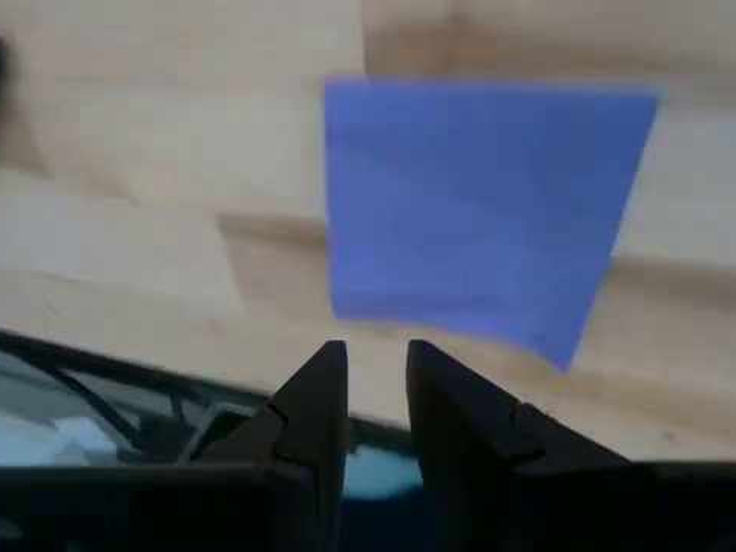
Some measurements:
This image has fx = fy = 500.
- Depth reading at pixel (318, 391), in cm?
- 7.8 cm.
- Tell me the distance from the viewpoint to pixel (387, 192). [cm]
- 13.9 cm.
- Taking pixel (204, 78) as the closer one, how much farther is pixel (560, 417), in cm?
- 3.4 cm.
